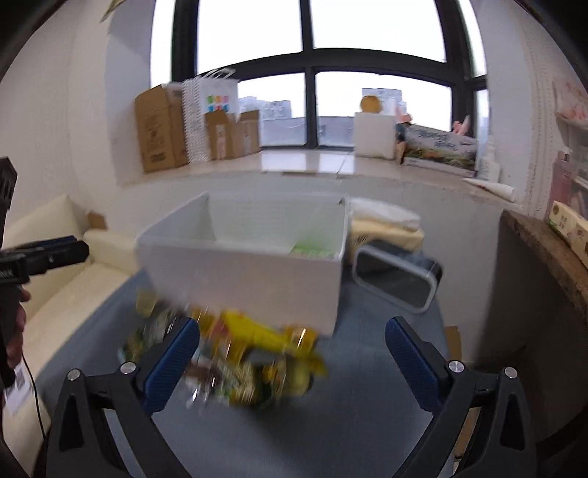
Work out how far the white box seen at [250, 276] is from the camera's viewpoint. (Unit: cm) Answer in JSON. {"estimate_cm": 24.5}
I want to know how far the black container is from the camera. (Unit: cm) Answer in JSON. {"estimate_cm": 29.8}
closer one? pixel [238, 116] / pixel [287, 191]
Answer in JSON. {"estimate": "pixel [287, 191]"}
